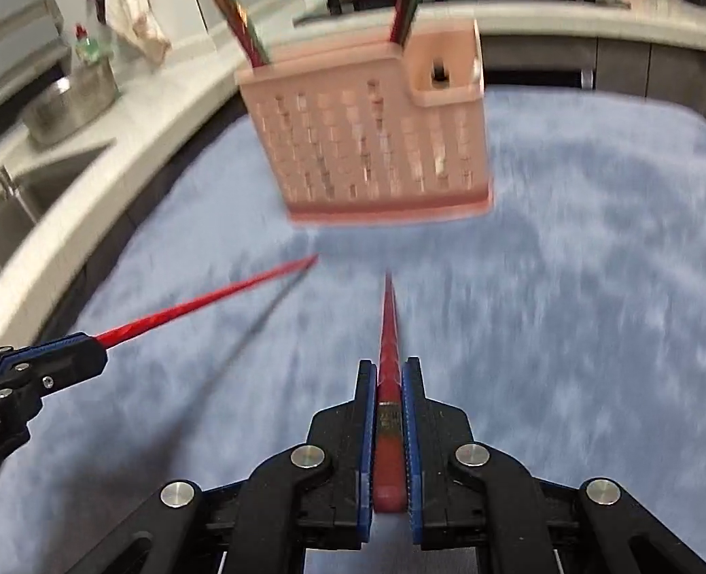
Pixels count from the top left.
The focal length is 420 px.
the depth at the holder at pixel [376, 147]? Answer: 30.2 centimeters
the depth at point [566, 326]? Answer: 23.4 centimeters
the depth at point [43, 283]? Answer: 37.1 centimeters
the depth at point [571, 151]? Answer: 35.0 centimeters
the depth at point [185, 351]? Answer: 30.1 centimeters
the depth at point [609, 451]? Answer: 17.8 centimeters
